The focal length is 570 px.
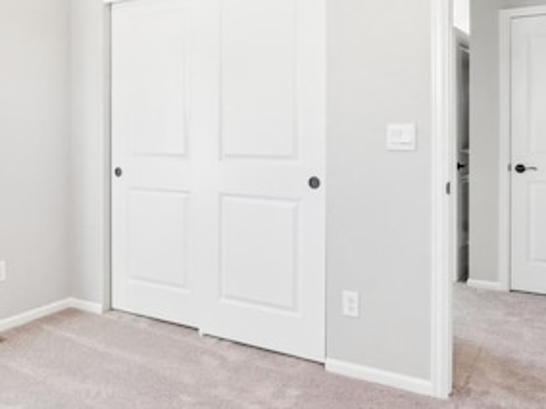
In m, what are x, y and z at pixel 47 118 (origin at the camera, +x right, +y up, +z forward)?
(-1.48, 0.57, 3.51)

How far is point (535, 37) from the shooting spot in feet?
14.7

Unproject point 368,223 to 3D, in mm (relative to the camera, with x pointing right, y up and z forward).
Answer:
(442, -78, 2836)

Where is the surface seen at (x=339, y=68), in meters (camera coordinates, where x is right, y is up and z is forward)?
(0.32, 0.69, 2.81)

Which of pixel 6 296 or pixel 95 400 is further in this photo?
pixel 6 296

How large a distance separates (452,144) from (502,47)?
228 centimetres

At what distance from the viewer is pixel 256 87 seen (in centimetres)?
308

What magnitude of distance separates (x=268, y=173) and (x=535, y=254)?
2535 millimetres

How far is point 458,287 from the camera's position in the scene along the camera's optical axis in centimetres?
480

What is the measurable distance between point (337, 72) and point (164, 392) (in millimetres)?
1733

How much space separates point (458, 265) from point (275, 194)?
2703 mm

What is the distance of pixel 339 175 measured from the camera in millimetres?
2873

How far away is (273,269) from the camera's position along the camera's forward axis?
3161mm

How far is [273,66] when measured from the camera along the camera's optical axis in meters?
3.02

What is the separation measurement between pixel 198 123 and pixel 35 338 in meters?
1.56

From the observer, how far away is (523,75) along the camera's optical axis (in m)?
4.53

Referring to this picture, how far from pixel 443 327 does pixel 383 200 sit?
24.1 inches

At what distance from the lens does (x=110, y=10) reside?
3.50 metres

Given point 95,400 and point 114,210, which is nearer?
point 95,400

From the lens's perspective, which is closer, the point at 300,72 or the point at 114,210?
the point at 300,72

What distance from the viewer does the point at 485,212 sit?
4.74 metres
